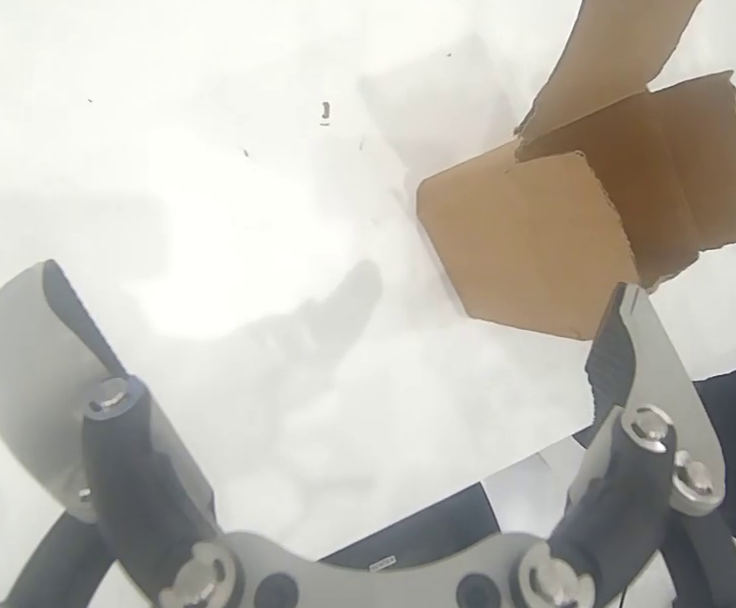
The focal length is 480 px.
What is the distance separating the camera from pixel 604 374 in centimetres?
10.6

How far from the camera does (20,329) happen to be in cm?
7.9

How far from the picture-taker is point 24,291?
84 mm

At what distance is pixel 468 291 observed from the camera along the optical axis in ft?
0.791

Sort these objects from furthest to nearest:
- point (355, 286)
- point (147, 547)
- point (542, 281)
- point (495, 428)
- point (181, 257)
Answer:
point (495, 428) → point (355, 286) → point (181, 257) → point (542, 281) → point (147, 547)

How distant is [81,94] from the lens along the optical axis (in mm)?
192

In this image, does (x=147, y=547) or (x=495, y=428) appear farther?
(x=495, y=428)

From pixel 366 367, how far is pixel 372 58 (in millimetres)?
155

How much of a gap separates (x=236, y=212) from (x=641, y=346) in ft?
0.570

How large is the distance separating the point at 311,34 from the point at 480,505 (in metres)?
0.637

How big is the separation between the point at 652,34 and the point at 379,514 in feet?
0.786

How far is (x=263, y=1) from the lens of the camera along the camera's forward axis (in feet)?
0.693

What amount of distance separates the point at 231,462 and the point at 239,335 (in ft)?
0.189

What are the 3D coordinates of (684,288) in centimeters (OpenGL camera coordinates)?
(21.7, 1.0, -31.5)

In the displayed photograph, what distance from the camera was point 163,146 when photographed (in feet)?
0.669

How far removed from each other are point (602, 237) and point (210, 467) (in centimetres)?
18.7

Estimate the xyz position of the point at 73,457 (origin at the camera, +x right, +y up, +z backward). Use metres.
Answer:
(-0.045, -0.024, -0.076)

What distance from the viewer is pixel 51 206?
19.3 centimetres

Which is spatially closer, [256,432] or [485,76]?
[256,432]

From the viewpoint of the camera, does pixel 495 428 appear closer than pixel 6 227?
No

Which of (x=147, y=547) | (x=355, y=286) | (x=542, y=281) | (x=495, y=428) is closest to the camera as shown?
(x=147, y=547)

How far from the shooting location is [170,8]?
19.9 centimetres

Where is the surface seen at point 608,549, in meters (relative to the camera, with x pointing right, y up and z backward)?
(0.032, -0.033, -0.064)
